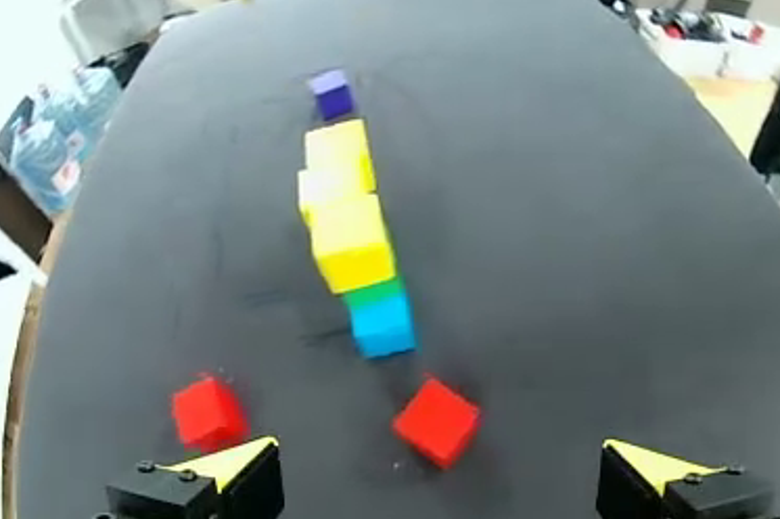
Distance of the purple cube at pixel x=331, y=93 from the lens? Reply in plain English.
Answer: Seen from the camera, the purple cube at pixel x=331, y=93 lies at a depth of 353 mm.
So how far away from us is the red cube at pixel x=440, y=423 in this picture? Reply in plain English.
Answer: The distance between the lens and the red cube at pixel x=440, y=423 is 204 mm.
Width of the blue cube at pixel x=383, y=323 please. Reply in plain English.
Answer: The blue cube at pixel x=383, y=323 is roughly 31 mm across.
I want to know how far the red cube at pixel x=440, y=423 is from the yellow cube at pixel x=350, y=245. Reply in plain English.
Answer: The direct distance between the red cube at pixel x=440, y=423 and the yellow cube at pixel x=350, y=245 works out to 93 mm.
